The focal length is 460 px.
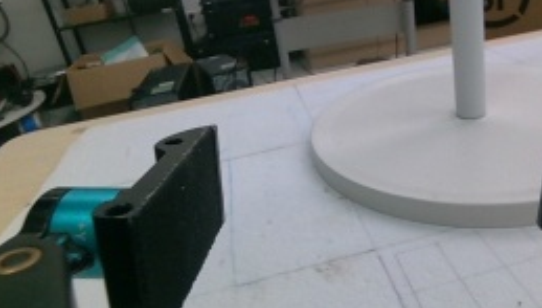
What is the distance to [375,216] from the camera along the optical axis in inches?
8.76

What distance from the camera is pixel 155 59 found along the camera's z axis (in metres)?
2.357

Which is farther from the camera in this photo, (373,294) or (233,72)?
(233,72)

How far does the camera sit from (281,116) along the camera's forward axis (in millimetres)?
367

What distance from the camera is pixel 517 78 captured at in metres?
0.313

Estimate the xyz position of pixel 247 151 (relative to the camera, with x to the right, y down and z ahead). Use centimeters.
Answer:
(-1.5, -0.2, 32.1)

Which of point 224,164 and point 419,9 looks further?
point 419,9

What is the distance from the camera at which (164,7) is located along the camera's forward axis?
2.788 meters

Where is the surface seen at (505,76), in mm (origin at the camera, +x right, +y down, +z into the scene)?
(177, -58, 320)

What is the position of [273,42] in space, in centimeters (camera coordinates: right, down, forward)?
(1.8, -63.4, 259.5)

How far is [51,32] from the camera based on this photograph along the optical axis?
2.993m

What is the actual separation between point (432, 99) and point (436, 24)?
2.248 meters

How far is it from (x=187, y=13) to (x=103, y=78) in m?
0.889

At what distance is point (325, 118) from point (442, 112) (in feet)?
0.264

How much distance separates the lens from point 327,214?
23.4cm

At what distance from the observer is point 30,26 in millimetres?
2977

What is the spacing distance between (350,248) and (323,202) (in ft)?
0.139

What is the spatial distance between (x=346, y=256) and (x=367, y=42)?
2.415 metres

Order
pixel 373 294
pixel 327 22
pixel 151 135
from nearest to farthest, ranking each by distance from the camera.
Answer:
pixel 373 294 < pixel 151 135 < pixel 327 22

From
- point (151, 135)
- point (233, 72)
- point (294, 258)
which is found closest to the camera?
point (294, 258)

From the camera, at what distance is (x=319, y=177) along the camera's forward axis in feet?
0.882

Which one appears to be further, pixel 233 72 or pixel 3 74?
pixel 3 74

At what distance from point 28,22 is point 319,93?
10.089ft
